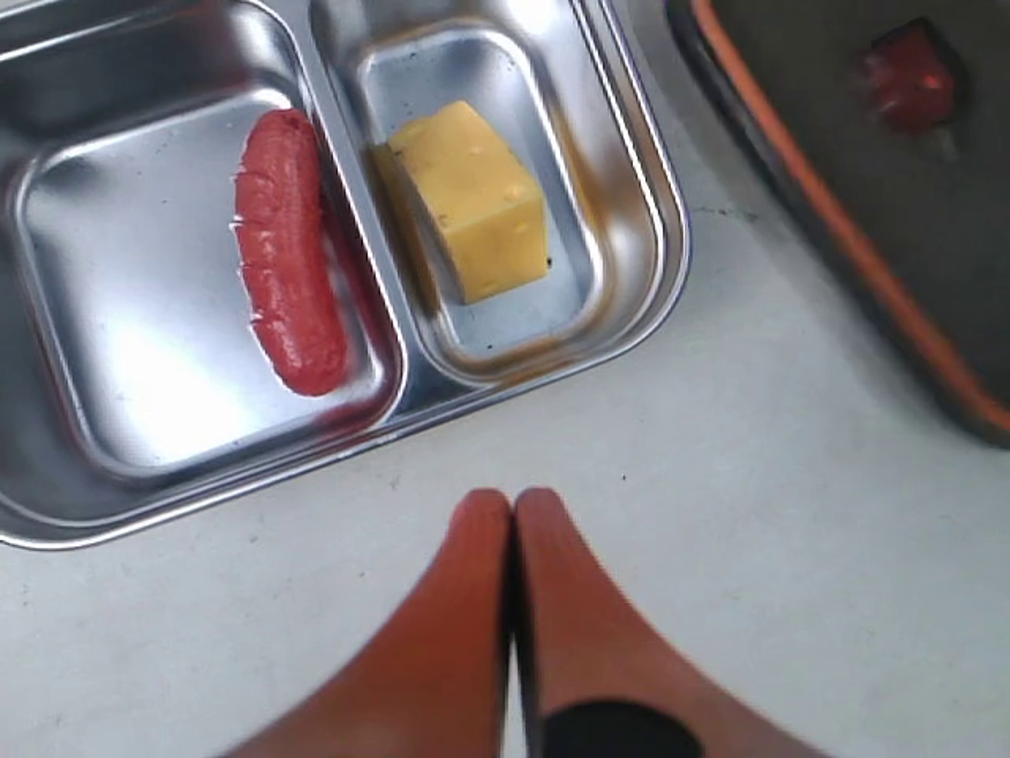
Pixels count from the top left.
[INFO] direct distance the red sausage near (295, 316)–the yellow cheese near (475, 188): 2.8 inches
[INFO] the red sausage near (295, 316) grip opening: 1.0 inches
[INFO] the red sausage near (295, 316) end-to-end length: 3.7 inches
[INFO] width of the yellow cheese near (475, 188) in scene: 1.4 inches
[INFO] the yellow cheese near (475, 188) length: 2.7 inches
